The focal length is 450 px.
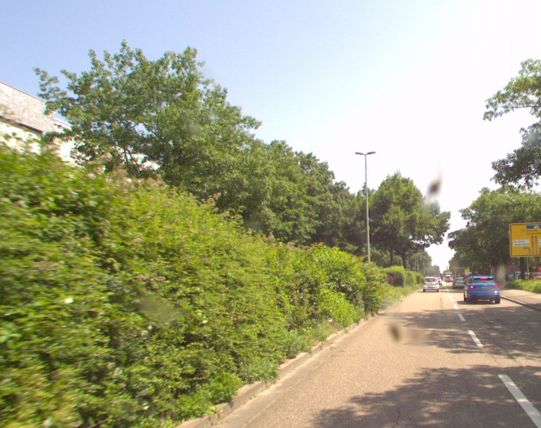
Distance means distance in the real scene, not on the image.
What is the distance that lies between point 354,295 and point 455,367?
28.2 feet

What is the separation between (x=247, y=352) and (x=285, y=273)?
3162mm

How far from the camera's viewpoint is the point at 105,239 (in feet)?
14.2

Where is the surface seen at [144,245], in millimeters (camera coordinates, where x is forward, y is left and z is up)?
(4883, 1107, -321)

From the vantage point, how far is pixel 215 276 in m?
5.95

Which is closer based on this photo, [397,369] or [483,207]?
[397,369]

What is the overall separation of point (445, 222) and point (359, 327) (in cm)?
4886

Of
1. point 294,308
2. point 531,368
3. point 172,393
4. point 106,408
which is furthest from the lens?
point 294,308

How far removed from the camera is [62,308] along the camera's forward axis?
11.4 ft

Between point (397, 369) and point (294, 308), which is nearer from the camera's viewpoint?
point (397, 369)

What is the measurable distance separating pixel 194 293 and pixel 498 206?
138ft

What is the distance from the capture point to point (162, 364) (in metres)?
4.47

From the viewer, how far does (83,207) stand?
4312mm

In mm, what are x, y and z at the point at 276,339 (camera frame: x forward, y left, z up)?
(7489, -125, -1995)

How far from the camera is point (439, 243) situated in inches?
2316

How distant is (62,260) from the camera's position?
377cm

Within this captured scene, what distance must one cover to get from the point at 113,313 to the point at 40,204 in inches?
36.9

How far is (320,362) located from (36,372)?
5683 mm

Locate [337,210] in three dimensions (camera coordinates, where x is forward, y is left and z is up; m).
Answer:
(49.64, -7.44, 0.50)

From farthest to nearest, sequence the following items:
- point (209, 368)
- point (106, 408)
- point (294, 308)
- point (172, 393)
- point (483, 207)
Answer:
1. point (483, 207)
2. point (294, 308)
3. point (209, 368)
4. point (172, 393)
5. point (106, 408)

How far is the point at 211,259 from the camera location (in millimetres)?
6241

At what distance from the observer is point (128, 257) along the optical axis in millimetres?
4412

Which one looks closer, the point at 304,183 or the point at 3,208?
the point at 3,208
